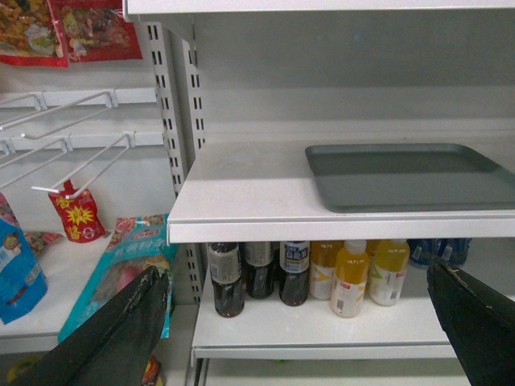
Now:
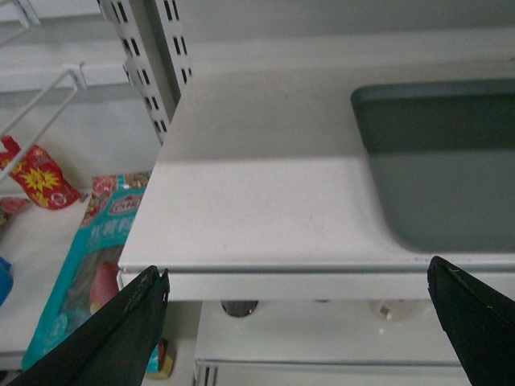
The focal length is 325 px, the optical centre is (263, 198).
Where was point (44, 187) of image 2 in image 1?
[81, 222]
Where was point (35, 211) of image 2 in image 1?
[66, 243]
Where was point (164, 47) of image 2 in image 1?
[187, 126]
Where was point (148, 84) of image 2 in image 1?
[174, 149]
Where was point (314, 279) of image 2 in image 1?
[281, 224]
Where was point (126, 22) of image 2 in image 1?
[168, 109]
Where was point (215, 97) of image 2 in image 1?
[220, 153]
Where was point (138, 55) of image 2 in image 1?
[171, 129]
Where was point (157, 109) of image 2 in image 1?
[176, 166]
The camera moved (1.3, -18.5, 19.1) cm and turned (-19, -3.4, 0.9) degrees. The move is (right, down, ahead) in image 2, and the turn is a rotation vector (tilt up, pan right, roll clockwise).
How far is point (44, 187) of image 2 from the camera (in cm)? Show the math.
Same point in image 1: (81, 222)
Lens distortion: small
Without the rotation = (81, 222) rotated by (19, 3.4, -0.9) degrees = (100, 116)
Shift in y = 116 - 187 = -71 px
Pixels from centre = 116 - 198 = -82 px
Depth = (focal length * move down - pixels from centre * move ahead) / shift = (325 * (-18.5) - (-82) * 19.1) / (-71) = (-6012.5 - (-1566.2)) / (-71) = -4446.3 / (-71) = 62.6 cm
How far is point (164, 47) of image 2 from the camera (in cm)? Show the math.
Same point in image 1: (187, 126)
Lens distortion: small
Without the rotation = (187, 126) rotated by (19, 3.4, -0.9) degrees = (196, 2)
Shift in y = 2 - 47 = -45 px
Pixels from centre = 2 - 198 = -196 px
Depth = (focal length * move down - pixels from centre * move ahead) / shift = (325 * (-18.5) - (-196) * 19.1) / (-45) = (-6012.5 - (-3743.6)) / (-45) = -2268.9 / (-45) = 50.4 cm
